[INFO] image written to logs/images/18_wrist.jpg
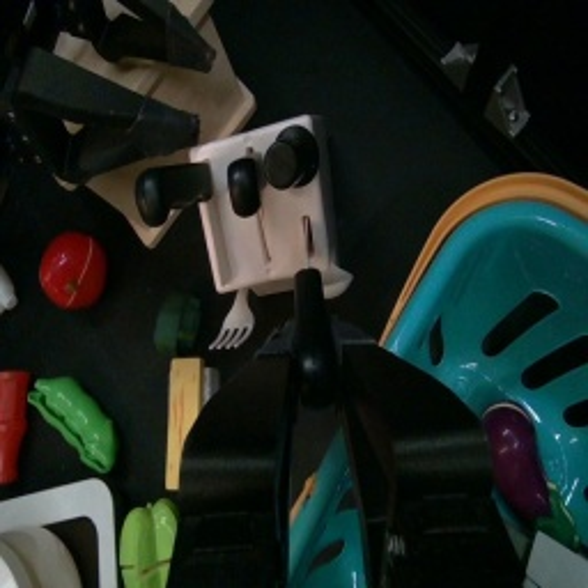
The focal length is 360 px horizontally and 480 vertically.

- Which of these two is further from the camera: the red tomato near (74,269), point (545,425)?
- the red tomato near (74,269)
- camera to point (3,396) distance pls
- 31.5 cm
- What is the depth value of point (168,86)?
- 26.3 cm
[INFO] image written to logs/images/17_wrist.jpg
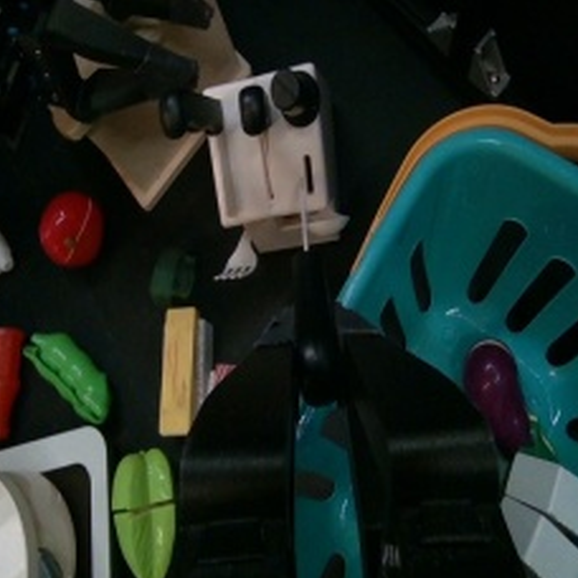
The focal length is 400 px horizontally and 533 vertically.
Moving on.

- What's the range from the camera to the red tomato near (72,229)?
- 35.0 cm
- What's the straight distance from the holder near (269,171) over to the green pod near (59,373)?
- 23.7 cm
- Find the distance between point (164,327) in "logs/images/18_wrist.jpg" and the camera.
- 28.3 cm
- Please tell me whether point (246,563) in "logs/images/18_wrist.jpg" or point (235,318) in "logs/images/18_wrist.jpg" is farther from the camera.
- point (235,318) in "logs/images/18_wrist.jpg"
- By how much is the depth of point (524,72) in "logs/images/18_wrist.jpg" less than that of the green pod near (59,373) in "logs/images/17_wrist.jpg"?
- 8.5 cm
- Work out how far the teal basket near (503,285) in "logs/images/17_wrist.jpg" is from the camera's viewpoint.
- 27.3 cm
